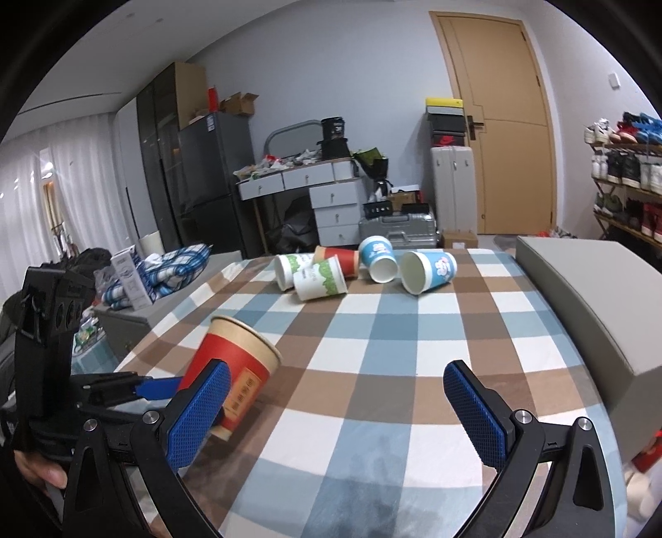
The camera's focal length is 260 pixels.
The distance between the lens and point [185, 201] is 7.0 feet.
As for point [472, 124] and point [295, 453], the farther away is point [472, 124].
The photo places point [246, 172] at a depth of 6.0 feet.
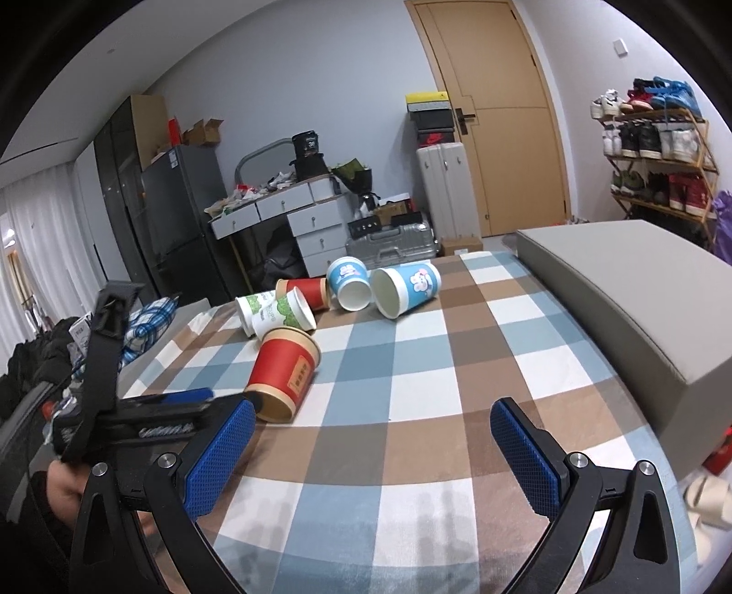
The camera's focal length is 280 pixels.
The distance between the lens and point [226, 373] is 1.2 feet.
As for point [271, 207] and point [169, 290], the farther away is point [169, 290].
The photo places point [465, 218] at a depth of 5.0 feet.
